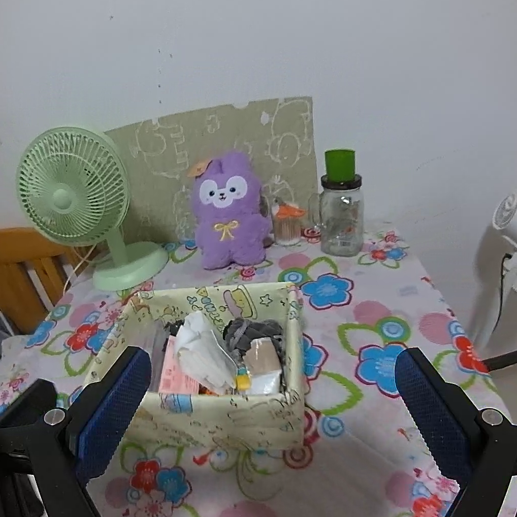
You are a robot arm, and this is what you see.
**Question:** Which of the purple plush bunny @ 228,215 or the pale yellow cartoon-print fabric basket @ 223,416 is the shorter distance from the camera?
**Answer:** It's the pale yellow cartoon-print fabric basket.

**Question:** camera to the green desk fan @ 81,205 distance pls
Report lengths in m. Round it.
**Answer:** Estimated at 0.42 m.

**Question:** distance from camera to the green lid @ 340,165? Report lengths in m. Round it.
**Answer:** Maybe 0.49 m.

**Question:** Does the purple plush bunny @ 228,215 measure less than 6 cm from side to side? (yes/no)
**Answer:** No.

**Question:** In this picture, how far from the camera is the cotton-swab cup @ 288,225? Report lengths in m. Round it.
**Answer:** About 0.60 m.

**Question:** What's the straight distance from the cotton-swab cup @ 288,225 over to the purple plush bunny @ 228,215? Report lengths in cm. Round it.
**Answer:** About 12 cm apart.

